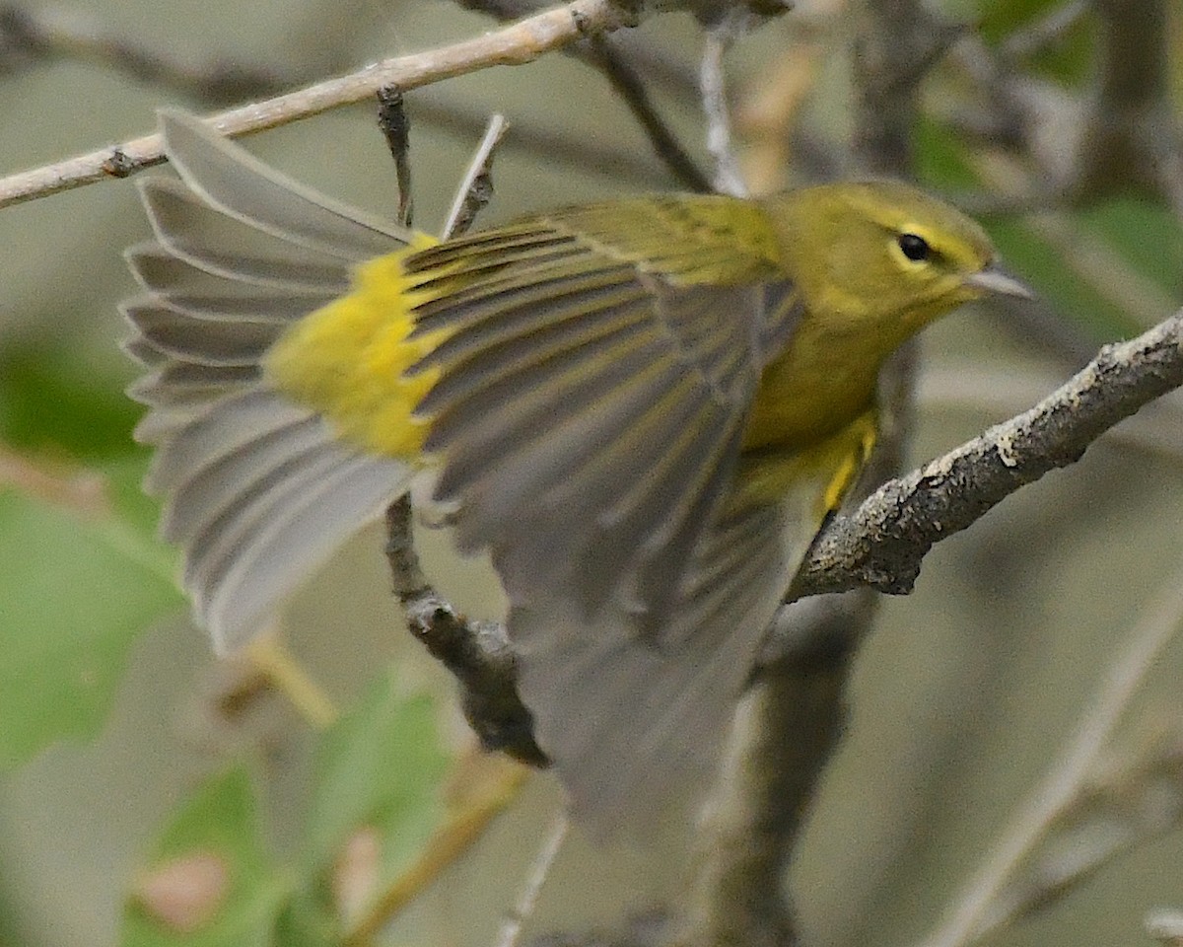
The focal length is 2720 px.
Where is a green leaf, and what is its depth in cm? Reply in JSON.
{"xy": [378, 782], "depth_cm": 39.5}
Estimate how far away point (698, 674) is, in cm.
32.2
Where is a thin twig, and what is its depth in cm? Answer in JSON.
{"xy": [720, 114], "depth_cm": 38.7}
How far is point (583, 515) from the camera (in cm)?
30.2
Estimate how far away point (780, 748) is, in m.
0.37
